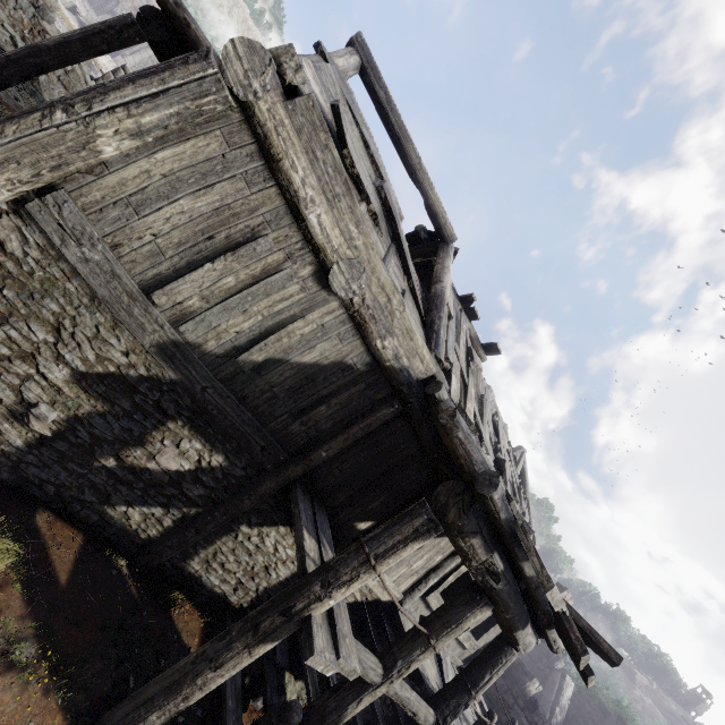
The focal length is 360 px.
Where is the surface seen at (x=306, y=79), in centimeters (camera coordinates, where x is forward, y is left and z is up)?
(429, 66, 334)

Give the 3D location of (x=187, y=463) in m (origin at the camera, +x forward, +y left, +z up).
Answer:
(5.31, 2.56, -1.49)

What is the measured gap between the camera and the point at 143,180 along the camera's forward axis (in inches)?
156

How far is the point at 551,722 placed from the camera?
2362cm

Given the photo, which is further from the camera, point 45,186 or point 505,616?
point 505,616

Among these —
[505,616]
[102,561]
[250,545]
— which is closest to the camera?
[102,561]

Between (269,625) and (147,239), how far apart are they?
15.0 feet

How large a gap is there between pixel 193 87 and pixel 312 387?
3.83 m

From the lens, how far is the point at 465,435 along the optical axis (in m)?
5.06

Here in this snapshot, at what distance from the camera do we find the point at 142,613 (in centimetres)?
531

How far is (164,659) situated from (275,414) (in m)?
3.80

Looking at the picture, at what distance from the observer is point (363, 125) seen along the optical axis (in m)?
6.08

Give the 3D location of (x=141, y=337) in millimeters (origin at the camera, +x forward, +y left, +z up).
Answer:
(4434, 2709, 312)

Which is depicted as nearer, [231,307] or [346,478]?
[231,307]

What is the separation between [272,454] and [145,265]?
322 centimetres

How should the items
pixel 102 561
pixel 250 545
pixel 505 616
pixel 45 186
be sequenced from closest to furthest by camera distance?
pixel 45 186 → pixel 102 561 → pixel 505 616 → pixel 250 545

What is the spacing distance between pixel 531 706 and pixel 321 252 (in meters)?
26.5

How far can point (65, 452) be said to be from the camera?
4.71 meters

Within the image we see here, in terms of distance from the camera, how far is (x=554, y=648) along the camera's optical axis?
6672mm

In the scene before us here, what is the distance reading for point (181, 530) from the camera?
570 cm

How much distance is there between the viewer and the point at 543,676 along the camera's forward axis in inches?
1015

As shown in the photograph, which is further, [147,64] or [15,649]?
[147,64]

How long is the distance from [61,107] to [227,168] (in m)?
1.48
